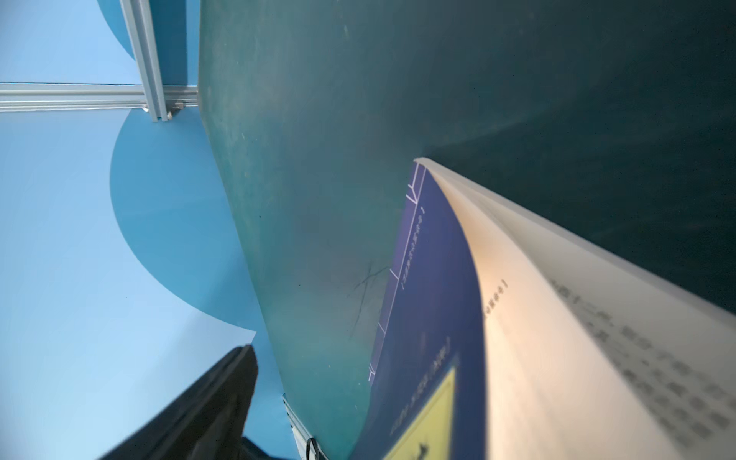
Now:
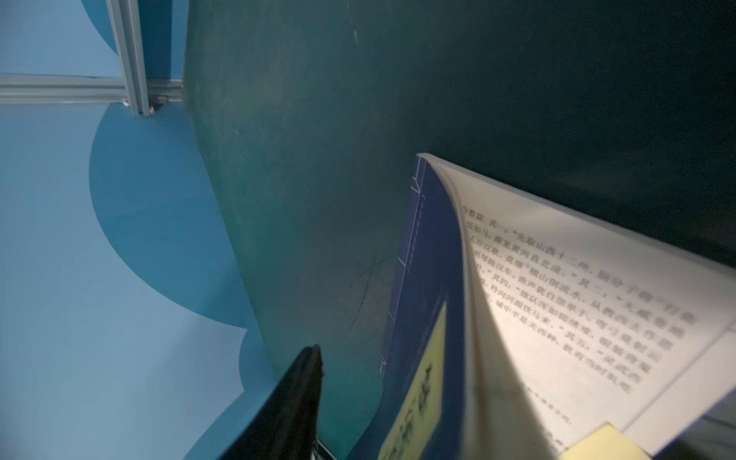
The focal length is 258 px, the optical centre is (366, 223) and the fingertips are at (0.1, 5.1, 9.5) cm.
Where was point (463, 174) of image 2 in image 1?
[464, 185]
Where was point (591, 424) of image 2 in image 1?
out of view
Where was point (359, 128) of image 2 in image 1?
[352, 129]
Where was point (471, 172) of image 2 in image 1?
[472, 183]
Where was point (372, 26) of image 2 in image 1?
[362, 18]
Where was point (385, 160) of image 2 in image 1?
[378, 162]
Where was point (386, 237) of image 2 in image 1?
[381, 247]
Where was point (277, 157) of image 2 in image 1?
[278, 159]
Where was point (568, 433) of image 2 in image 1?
out of view
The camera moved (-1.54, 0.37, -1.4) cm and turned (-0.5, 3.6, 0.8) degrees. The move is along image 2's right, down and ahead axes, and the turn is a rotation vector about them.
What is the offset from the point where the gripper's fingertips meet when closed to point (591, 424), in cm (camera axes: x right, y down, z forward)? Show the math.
Same point in image 1: out of view, so can't triangulate
Depth by eye ≈ 11.2 cm
Right of the camera ≈ 9.8 cm
Down from the camera ≈ 8.2 cm
From the fingertips = (right, down, depth) − fingertips = (9.8, 8.2, 11.2) − (0.1, 5.1, 9.5) = (9.7, 3.1, 1.7) cm
Is that point where the fingertips would close? no
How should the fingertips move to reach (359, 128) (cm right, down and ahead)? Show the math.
Same point in image 1: (352, 129)
Lens distortion: small
With the camera's turn undone = (352, 129) rotated by (0.5, -3.6, -0.8) degrees = (334, 126)
Shift in x = 334 − 359 = -25 px
Pixels from centre = 334 − 366 = -32 px
Depth = (focal length × move right − pixels from centre × move ahead) ÷ shift = (258 × (-1.54) − (-32) × (-1.4)) ÷ (-25) = (-397.32 − 44.8) ÷ (-25) = -442.12 ÷ (-25) = 17.7 cm
Right of the camera ≈ -0.5 cm
Down from the camera ≈ -6.0 cm
From the fingertips = (right, down, depth) − fingertips = (-0.5, -6.0, 17.7) − (0.1, 5.1, 9.5) = (-0.6, -11.1, 8.2) cm
Is that point where the fingertips would close? no
